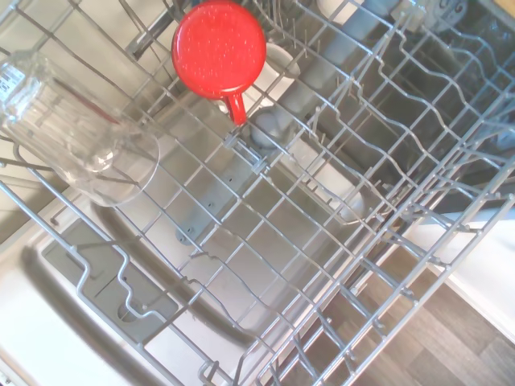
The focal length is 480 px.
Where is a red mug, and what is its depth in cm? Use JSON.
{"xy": [219, 44], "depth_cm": 41.3}
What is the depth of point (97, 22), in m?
0.598
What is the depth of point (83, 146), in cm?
40.2
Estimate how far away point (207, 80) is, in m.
0.419
